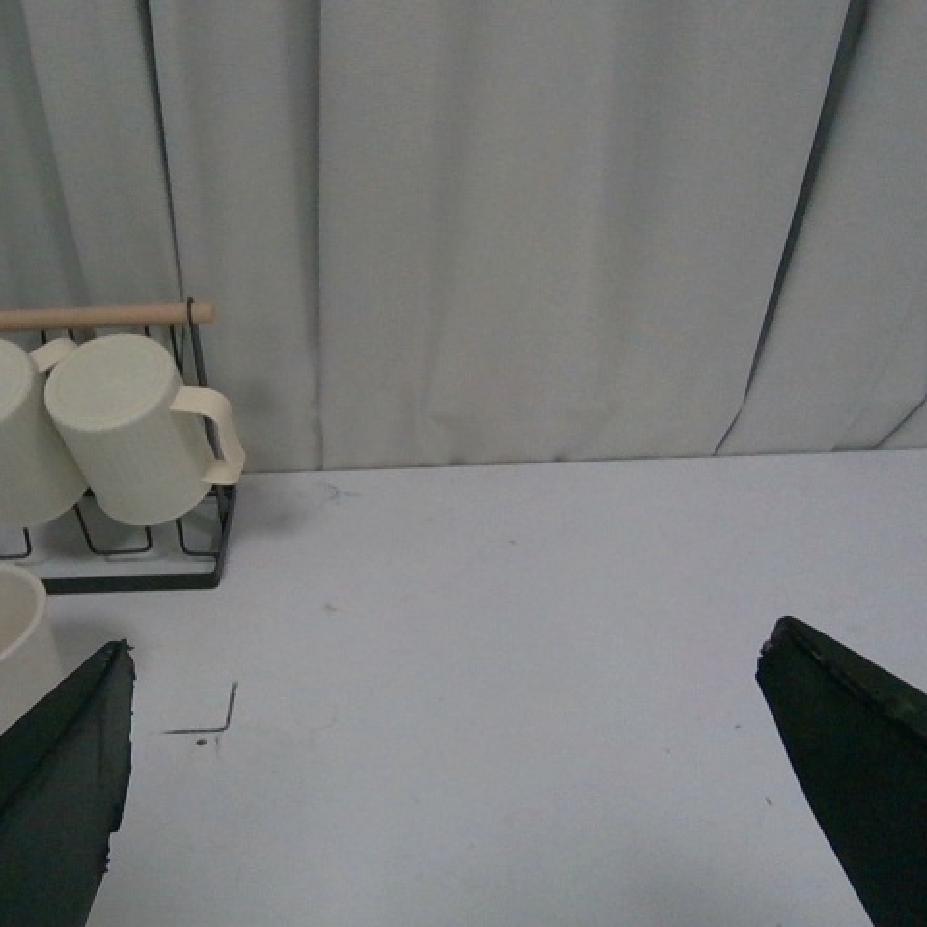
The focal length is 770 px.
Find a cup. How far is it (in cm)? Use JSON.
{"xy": [128, 420], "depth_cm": 41.5}
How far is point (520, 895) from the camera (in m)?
0.335
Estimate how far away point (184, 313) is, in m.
0.483
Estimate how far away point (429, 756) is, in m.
0.398
